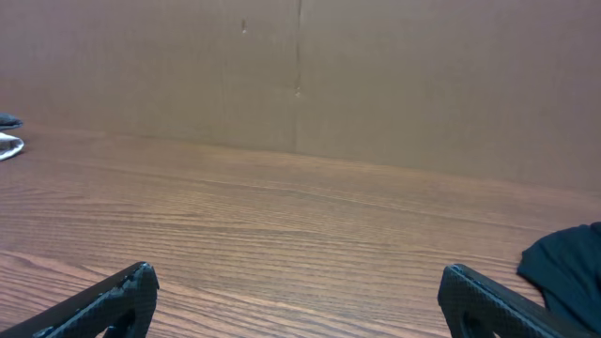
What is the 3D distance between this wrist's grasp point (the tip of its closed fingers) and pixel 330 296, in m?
0.246

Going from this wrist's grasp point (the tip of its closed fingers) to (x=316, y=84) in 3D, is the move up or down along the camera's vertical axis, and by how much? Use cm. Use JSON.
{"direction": "up", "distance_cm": 19.1}

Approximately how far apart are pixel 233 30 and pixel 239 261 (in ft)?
1.361

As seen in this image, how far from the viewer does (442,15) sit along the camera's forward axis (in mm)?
494

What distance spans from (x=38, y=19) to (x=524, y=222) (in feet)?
3.136

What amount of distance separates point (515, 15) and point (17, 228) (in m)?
0.773

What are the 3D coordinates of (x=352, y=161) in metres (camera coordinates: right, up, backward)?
(0.114, 0.014, -0.634)

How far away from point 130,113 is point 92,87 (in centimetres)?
9.4

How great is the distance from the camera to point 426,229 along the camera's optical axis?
1.427 feet

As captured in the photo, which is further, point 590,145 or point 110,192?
point 590,145

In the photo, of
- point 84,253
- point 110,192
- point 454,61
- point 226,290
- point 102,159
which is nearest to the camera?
point 226,290

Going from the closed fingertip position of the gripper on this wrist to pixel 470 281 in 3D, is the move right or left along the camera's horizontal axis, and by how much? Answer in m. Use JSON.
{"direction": "right", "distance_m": 0.046}

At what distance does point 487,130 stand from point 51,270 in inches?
27.10

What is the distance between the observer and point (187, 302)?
300mm

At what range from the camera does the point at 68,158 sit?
566mm

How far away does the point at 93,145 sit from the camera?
0.627 m

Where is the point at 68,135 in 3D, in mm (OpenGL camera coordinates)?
(-507, 71, -666)

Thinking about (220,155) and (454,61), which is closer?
(454,61)

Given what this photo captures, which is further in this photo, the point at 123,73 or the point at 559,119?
the point at 123,73

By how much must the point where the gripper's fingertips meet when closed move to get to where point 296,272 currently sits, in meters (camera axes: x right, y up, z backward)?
(-0.001, -0.084, -0.250)

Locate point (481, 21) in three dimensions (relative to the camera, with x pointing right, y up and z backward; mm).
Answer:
(297, 238, -489)

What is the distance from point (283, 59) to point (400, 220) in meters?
0.350

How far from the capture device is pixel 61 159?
1.838 feet

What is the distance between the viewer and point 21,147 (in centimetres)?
56.5

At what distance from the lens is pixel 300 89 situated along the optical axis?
0.585 metres

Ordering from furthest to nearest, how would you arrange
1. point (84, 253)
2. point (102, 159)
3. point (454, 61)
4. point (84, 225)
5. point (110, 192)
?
point (102, 159), point (454, 61), point (110, 192), point (84, 225), point (84, 253)

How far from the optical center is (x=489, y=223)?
17.90 inches
